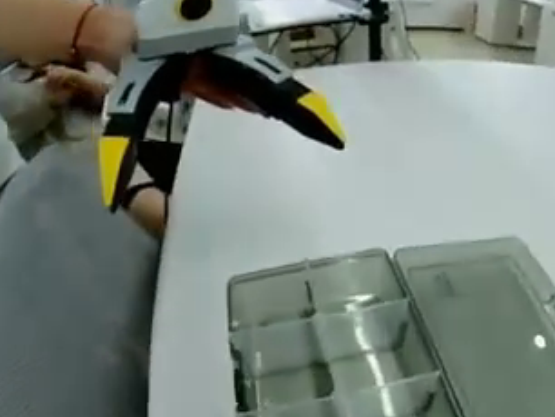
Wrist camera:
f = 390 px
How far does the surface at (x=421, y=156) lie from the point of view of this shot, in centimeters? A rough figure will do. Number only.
44

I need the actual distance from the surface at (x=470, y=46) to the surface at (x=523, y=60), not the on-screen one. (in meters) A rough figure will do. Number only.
0.63

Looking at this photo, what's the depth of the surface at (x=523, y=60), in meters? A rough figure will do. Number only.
3.34

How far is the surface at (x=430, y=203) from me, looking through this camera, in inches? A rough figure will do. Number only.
15

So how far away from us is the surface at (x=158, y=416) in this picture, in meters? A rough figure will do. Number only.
0.24

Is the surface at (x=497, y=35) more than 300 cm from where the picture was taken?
yes

